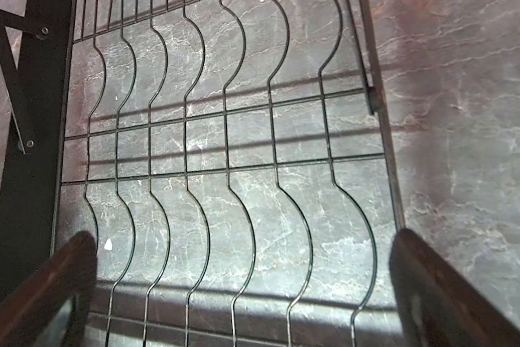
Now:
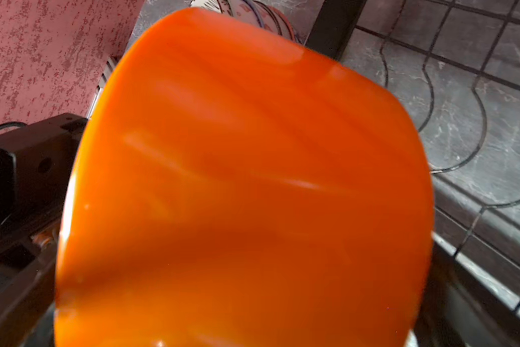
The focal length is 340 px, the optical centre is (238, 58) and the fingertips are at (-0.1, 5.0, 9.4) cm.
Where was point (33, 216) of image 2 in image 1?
out of view
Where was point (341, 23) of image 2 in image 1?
[39, 190]
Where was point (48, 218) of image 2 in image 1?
out of view
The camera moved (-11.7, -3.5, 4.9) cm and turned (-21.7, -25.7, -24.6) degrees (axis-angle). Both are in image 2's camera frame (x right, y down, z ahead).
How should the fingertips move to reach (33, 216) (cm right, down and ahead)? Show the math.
Same point in image 1: out of view, so can't triangulate
Depth by eye ≈ 14.3 cm
Right of the camera ≈ -8.7 cm
Down from the camera ≈ 6.3 cm
From the fingertips = (right, down, depth) − fingertips = (-8.7, 6.3, 14.3) − (-0.1, 5.0, 9.4) = (-8.6, 1.3, 4.9) cm
Between the fingers? no
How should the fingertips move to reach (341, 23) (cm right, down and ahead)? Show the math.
Same point in image 1: (39, 190)
Lens distortion: small
With the camera's turn undone = (39, 190) rotated by (21.7, 25.7, 24.6) degrees = (207, 0)
Parallax in x = 207 − 341 = -134 px
Pixels from centre = 207 − 238 = -31 px
Depth = (focal length × move right − pixels from centre × move ahead) / parallax = (340 × (-11.7) − (-31) × 4.9) / (-134) = (-3978 − (-151.9)) / (-134) = -3826.1 / (-134) = 28.6 cm
Right of the camera ≈ 8.7 cm
Down from the camera ≈ -2.7 cm
From the fingertips = (right, down, depth) − fingertips = (8.7, -2.7, 28.6) − (-0.1, 5.0, 9.4) = (8.8, -7.7, 19.2) cm
Between the fingers? no
